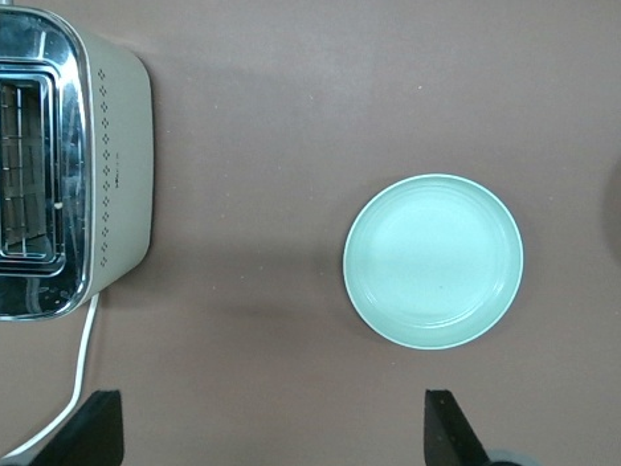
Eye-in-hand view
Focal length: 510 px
Operator: Less than 30 cm between the lens and the spot at column 359, row 118? Answer yes or no.
Robot: No.
Operator: Less than 80 cm between the lens and the spot at column 501, row 306? Answer yes or no.
Robot: Yes.
Operator: Less than 20 cm between the lens and the toaster @ column 106, row 176? Answer yes or no.
Robot: No.
Operator: Less than 30 cm between the lens and the spot at column 74, row 19? Answer yes or no.
Robot: No.
Operator: Less than 74 cm between the lens and the spot at column 268, row 156? Answer yes or no.
Robot: Yes.
Operator: Less than 100 cm between the lens and the spot at column 285, row 399? Answer yes or no.
Robot: Yes.
